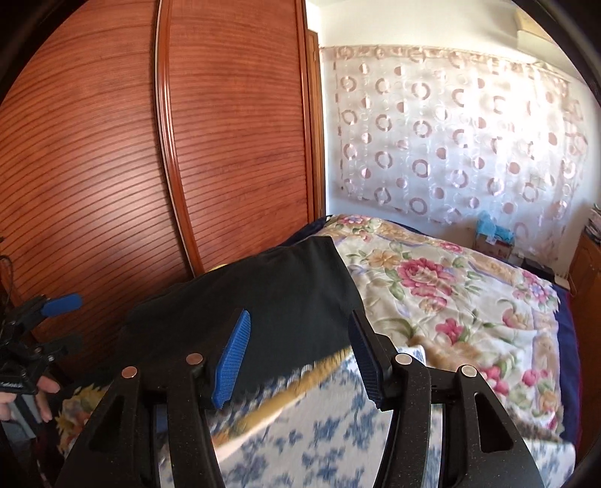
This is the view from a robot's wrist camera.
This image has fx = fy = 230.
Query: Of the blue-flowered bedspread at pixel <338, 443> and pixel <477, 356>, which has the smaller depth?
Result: Out of the blue-flowered bedspread at pixel <338, 443> and pixel <477, 356>, closest to the camera is the blue-flowered bedspread at pixel <338, 443>.
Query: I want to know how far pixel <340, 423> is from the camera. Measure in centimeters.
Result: The depth of pixel <340, 423> is 22.2 centimeters.
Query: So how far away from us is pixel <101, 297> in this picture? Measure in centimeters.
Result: The estimated depth of pixel <101, 297> from the camera is 57.4 centimeters.
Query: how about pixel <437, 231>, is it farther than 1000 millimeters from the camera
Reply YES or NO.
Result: YES
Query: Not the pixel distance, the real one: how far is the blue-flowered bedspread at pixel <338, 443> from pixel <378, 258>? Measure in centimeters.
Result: Measured point to point, the blue-flowered bedspread at pixel <338, 443> and pixel <378, 258> are 88.3 centimeters apart.
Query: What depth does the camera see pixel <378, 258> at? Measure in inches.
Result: From where the picture was taken, pixel <378, 258> is about 39.4 inches away.
